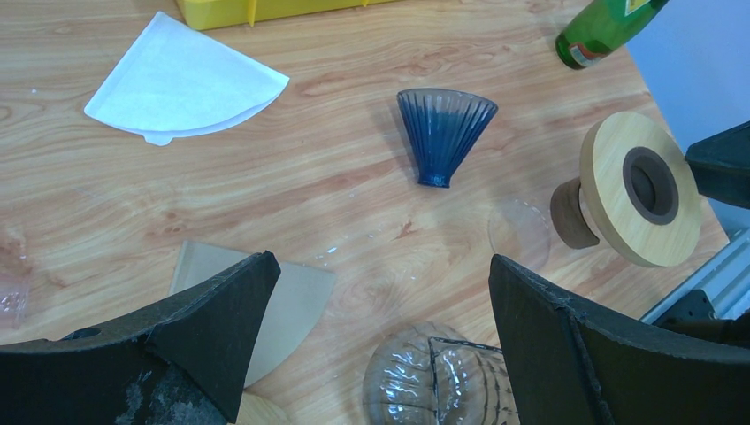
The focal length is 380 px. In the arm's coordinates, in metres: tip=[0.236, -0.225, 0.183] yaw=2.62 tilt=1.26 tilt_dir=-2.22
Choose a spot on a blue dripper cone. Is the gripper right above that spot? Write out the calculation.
Blue dripper cone: pixel (446, 115)
Where the gripper would land: (297, 306)
Offset right in the image ≈ 0.103 m
Offset up in the image ≈ 0.160 m
Image right, in the arm's axes = (cos(yaw), sin(yaw)) = (cos(2.62), sin(2.62)) = (-0.867, 0.498)
Image up, in the arm's axes = (-sin(yaw), cos(yaw)) = (-0.498, -0.867)
Move = offset right · image right + offset up · image up = 0.103 · (-0.867, 0.498) + 0.160 · (-0.498, -0.867) = (-0.169, -0.087) m
Goal = tip + move = (0.236, -0.225) + (-0.169, -0.087) = (0.067, -0.312) m
Length of the move = √((-0.169)² + (-0.087)²) = 0.190 m
Lined up (within 0.02 m)? 0.190 ≥ 0.02, so no
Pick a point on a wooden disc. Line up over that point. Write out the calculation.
Wooden disc: pixel (646, 216)
Where the gripper would land: (297, 306)
Offset right in the image ≈ 0.215 m
Offset up in the image ≈ 0.057 m
Image right, in the arm's axes = (cos(yaw), sin(yaw)) = (cos(2.62), sin(2.62)) = (-0.867, 0.498)
Image up, in the arm's axes = (-sin(yaw), cos(yaw)) = (-0.498, -0.867)
Move = offset right · image right + offset up · image up = 0.215 · (-0.867, 0.498) + 0.057 · (-0.498, -0.867) = (-0.215, 0.058) m
Goal = tip + move = (0.236, -0.225) + (-0.215, 0.058) = (0.021, -0.167) m
Length of the move = √((-0.215)² + 0.058²) = 0.223 m
Already lined up (within 0.02 m)? 0.223 ≥ 0.02, so no
